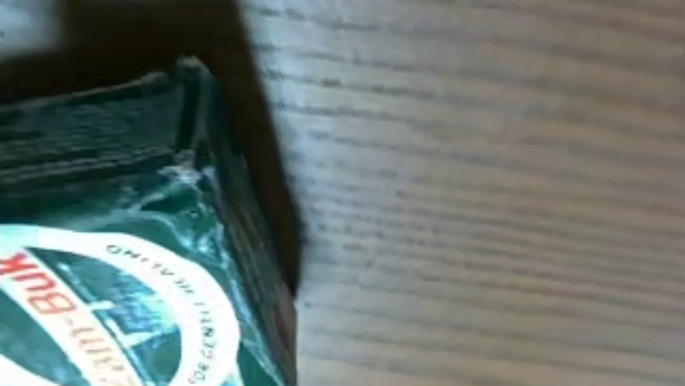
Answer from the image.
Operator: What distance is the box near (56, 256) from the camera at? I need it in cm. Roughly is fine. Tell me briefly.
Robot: The box near (56, 256) sits 9 centimeters from the camera.
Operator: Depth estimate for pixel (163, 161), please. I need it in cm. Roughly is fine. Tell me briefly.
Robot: Pixel (163, 161) is at a depth of 9 centimeters.
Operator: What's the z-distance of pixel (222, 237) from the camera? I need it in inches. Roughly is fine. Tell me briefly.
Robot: The range from the camera to pixel (222, 237) is 4 inches.
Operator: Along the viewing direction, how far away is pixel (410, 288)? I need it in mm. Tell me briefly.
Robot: Along the camera's viewing axis, pixel (410, 288) is 143 millimeters out.
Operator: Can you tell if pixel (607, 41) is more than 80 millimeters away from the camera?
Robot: yes
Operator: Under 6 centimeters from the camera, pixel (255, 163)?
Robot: no
